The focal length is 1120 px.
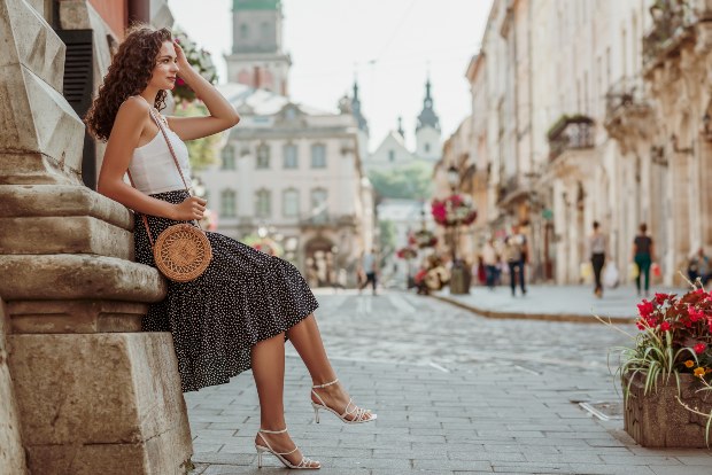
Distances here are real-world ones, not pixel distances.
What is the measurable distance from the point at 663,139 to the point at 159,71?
25669 millimetres

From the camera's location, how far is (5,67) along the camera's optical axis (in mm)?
3670

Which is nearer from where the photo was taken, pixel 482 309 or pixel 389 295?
pixel 482 309

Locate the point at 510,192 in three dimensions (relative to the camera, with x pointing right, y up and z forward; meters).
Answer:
(7.81, 2.30, 56.44)

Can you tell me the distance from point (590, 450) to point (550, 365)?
436 centimetres

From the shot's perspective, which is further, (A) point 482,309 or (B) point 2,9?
(A) point 482,309

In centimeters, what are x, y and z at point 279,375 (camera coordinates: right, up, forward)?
(-30, -55, 442)

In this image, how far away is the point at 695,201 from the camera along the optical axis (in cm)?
2566

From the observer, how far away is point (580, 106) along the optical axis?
40406mm

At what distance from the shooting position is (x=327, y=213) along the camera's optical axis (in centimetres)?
7894

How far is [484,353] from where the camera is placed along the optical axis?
420 inches

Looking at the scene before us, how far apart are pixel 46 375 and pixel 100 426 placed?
23 cm

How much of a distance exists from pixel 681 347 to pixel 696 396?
0.24 metres

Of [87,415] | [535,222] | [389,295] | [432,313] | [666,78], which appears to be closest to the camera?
[87,415]

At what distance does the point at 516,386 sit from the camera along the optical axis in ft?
25.4

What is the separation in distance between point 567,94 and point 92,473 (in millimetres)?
40722

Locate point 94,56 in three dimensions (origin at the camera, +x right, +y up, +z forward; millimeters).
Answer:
(-1665, 1153, 7109)

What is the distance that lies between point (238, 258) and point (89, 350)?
36.4 inches

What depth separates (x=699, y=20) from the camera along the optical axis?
22094 mm

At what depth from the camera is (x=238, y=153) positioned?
7925cm

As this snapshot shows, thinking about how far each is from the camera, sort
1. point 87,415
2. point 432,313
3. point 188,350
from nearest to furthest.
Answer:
point 87,415
point 188,350
point 432,313

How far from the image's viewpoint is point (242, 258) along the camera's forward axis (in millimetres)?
4328

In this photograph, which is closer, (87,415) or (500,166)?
(87,415)
